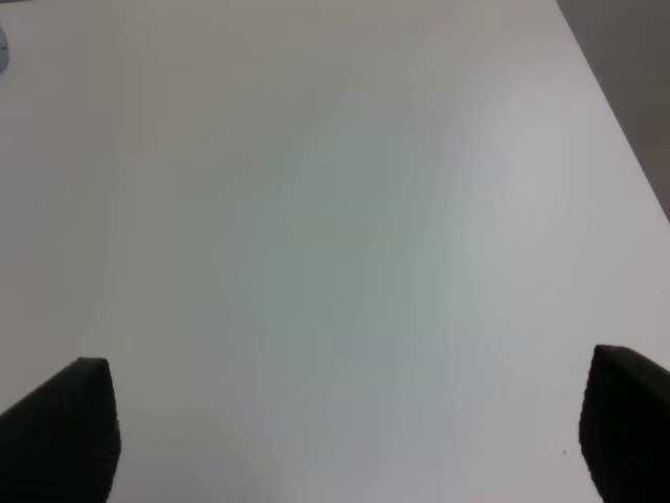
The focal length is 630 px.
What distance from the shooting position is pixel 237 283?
0.416 metres

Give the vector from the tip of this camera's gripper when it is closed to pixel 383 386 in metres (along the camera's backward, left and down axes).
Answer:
(-0.259, -0.026, 0.048)

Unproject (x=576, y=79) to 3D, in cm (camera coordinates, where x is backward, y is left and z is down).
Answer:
(-54.1, -20.7, -15.0)

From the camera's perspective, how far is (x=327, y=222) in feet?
1.467

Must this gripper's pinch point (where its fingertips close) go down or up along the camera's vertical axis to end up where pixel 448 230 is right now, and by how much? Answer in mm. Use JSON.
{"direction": "up", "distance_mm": 49}

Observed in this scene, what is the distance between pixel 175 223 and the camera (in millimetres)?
443

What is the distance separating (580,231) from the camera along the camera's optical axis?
448 millimetres

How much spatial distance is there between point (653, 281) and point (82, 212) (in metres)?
0.393

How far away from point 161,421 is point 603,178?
0.355 metres

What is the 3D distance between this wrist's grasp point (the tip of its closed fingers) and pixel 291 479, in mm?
246

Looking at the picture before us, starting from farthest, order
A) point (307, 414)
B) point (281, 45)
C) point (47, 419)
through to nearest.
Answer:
point (281, 45)
point (307, 414)
point (47, 419)

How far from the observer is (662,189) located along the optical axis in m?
0.974

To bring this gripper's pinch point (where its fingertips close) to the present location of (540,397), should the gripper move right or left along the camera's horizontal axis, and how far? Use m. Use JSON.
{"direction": "right", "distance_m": 0.119}

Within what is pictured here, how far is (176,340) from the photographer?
39.2 cm

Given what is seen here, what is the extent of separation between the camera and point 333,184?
1.535 ft

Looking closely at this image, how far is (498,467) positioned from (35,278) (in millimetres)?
310

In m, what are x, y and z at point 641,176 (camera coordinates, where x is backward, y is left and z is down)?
(-0.480, -0.232, -0.059)

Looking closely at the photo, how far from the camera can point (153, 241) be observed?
0.433 metres

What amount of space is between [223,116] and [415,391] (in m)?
0.268

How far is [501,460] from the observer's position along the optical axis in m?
0.356

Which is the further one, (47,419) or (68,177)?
(68,177)

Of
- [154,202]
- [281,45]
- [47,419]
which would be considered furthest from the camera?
[281,45]

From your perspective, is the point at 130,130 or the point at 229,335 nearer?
the point at 229,335

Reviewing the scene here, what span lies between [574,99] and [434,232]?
0.617 ft

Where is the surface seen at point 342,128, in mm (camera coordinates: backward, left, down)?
(-502, -8, -101)

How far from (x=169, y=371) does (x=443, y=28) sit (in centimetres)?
39.2
